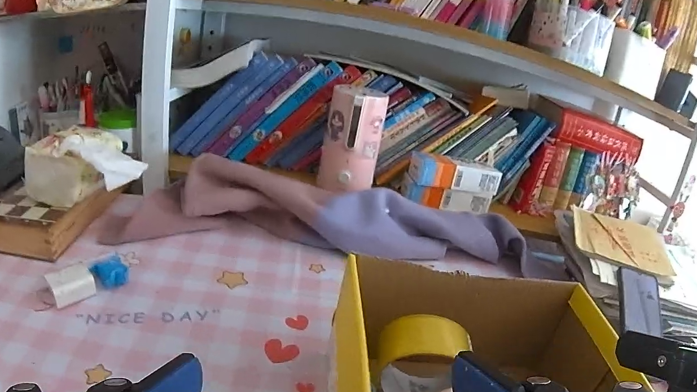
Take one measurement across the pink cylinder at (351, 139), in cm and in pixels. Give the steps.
Physical span ~ 8.0 cm
Edge pixels: (325, 134), (379, 145)
Span in pixels = sqrt((379 - 325)**2 + (145 - 134)**2) = 55 px
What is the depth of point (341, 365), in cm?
30.2
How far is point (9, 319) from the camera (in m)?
0.349
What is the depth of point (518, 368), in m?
0.415
